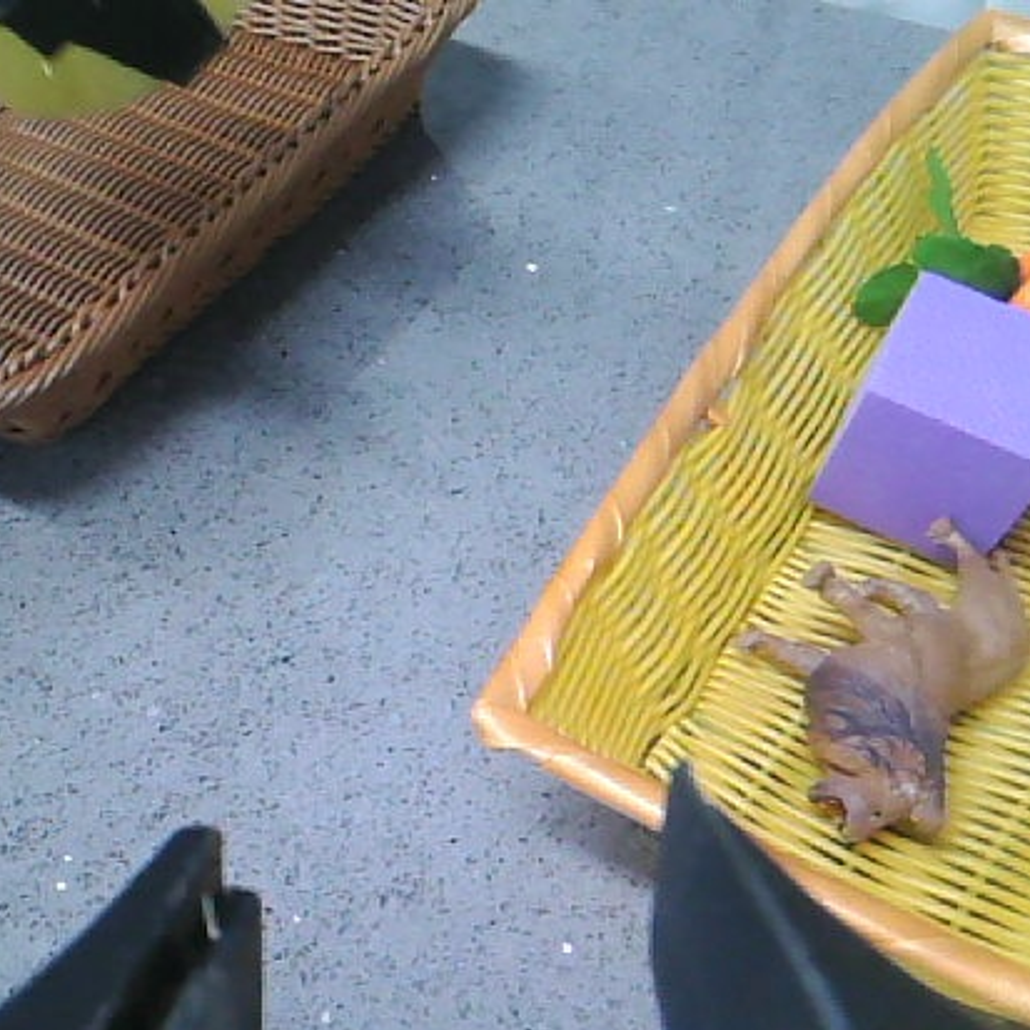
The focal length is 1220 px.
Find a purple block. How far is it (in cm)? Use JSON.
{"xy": [966, 410], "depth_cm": 37.4}
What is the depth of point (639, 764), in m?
0.362
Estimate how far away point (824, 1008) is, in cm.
7.8
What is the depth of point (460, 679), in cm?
40.8
